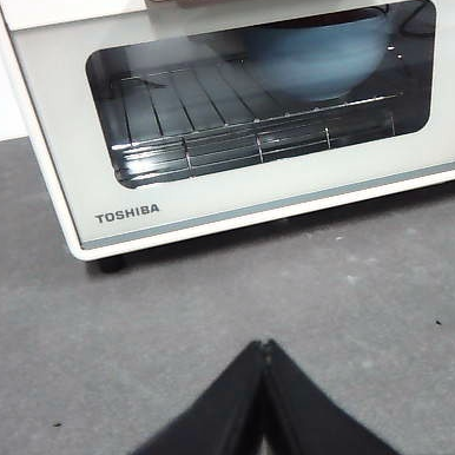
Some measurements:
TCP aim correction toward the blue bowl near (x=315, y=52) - 1.3 inches right; 2.7 inches up.
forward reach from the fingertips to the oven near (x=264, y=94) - 10.1 inches.
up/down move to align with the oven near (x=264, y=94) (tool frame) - 1.7 inches up.
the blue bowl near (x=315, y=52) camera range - 13.5 inches.
